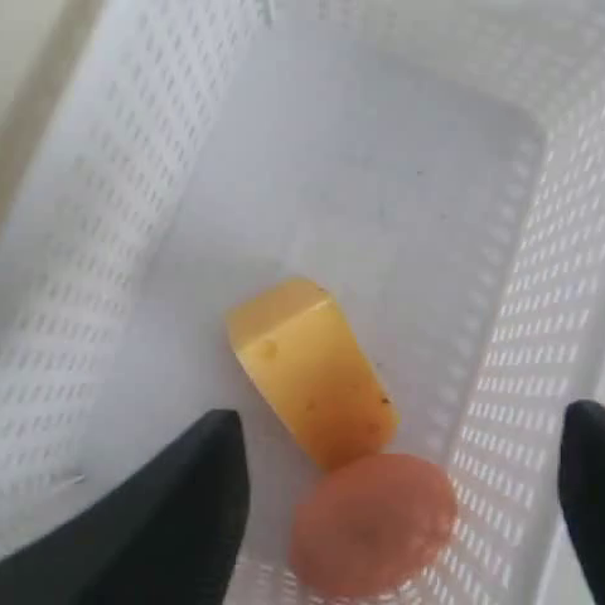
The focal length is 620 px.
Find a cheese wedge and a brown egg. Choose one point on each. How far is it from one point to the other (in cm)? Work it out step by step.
Cheese wedge: at (309, 371), depth ≈ 19.4 cm
Brown egg: at (372, 524), depth ≈ 18.9 cm
Difference in the image plane ≈ 5.0 cm
Depth difference = 19.4 - 18.9 = 0.5 cm
Distance = sqrt(difference in the image plane^2 + depth difference^2) = sqrt(5.0^2 + 0.5^2) = 5.0 cm
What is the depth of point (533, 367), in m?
0.19
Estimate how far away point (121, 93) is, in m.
0.17
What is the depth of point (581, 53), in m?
0.21
